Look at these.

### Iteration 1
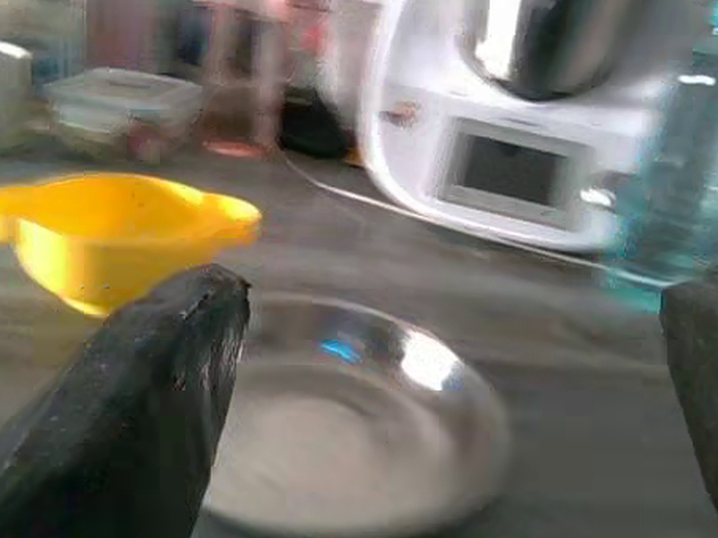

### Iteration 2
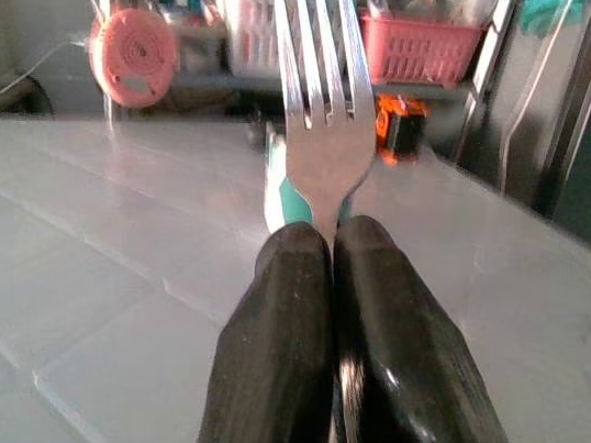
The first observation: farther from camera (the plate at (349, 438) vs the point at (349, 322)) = point at (349, 322)
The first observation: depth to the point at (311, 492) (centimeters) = 23.9
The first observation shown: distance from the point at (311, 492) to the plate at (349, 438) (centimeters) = 3.8
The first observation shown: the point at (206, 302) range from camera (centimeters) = 8.5
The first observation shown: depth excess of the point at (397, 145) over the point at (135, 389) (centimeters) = 49.7
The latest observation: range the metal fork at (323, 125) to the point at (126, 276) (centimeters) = 27.9
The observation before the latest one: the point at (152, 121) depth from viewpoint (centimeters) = 56.1
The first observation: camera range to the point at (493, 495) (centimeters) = 27.0
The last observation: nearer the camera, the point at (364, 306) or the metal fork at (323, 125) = point at (364, 306)
